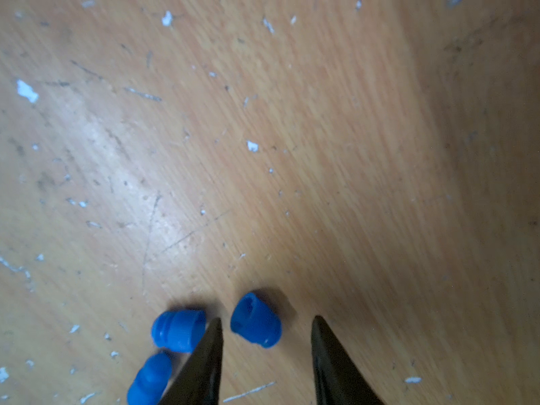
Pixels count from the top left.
the spot at x=284, y=137 distance from viewpoint	8.4 cm
the spot at x=262, y=210 depth value	9.2 cm
the spot at x=176, y=190 depth from viewpoint	9.0 cm
the spot at x=315, y=241 z distance from camera	9.6 cm
the spot at x=86, y=293 z-depth	10.4 cm
Euclidean distance the spot at x=86, y=293 to the spot at x=262, y=210	9.2 cm
